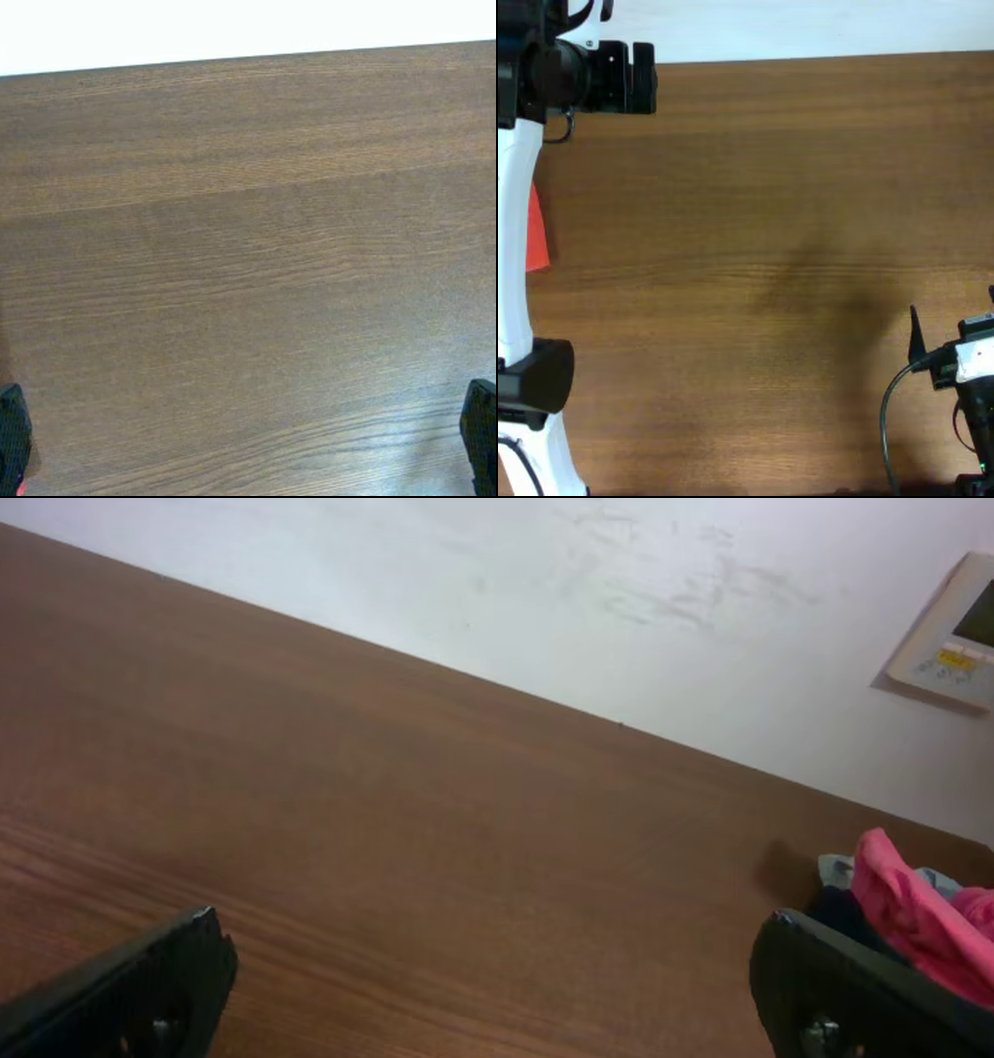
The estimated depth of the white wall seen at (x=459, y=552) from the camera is 22.0 inches.
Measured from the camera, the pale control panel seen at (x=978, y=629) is 21.1 inches away.
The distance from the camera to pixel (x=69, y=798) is 12.5 inches.
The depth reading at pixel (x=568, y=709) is 24.6 inches.
